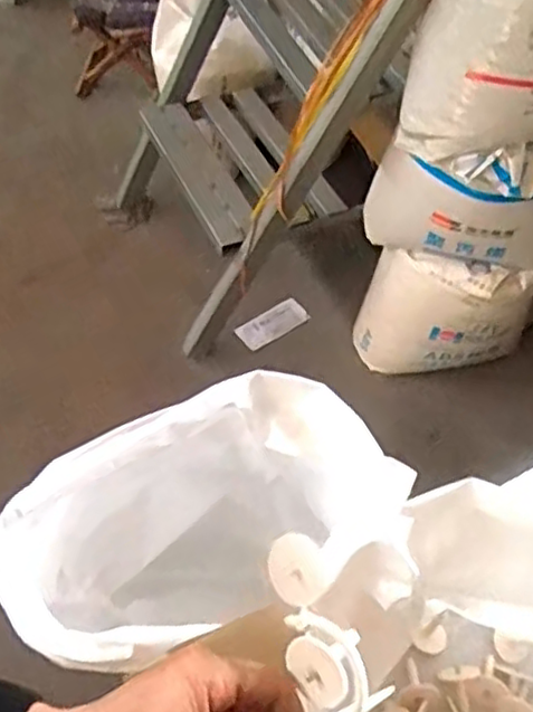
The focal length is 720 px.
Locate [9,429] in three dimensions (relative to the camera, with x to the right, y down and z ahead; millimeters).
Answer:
(-618, 177, 1766)

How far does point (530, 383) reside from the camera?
1670 mm

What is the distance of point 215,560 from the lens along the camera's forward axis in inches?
71.83

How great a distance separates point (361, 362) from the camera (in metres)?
1.748

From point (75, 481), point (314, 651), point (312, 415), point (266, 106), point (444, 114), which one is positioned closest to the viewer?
point (314, 651)

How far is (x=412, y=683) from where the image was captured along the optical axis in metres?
0.601

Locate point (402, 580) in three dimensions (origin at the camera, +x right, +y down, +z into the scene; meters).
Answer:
(0.095, 0.155, 0.501)

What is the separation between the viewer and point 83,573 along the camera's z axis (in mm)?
1127

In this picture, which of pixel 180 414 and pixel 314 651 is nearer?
pixel 314 651

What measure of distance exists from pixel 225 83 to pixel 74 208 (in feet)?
1.866

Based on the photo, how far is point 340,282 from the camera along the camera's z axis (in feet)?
5.417

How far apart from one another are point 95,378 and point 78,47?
2.654ft

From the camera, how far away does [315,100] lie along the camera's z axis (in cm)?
114.8

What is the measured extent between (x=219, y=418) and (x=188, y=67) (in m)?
0.877

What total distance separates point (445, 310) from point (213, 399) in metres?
0.779

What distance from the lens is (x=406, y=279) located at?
57.13 inches

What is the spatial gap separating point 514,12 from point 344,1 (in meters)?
0.551

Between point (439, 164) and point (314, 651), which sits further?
point (439, 164)

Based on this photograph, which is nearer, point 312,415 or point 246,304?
point 312,415

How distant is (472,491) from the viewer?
513mm

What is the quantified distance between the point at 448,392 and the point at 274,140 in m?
0.736

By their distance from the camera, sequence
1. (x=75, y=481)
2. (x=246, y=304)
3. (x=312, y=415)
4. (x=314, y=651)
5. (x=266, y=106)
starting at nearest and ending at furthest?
(x=314, y=651) → (x=75, y=481) → (x=312, y=415) → (x=266, y=106) → (x=246, y=304)

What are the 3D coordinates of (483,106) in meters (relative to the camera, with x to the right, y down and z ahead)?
(0.320, -0.369, 1.051)
